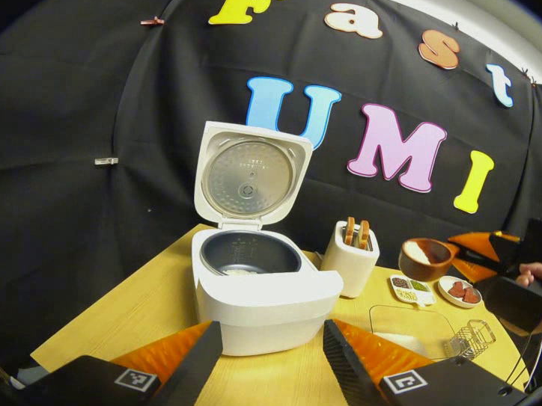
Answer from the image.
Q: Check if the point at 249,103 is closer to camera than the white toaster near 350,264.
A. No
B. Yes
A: A
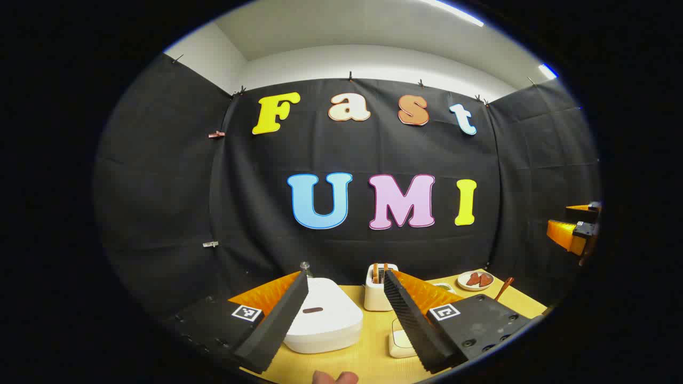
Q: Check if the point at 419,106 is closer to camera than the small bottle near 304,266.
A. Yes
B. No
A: B
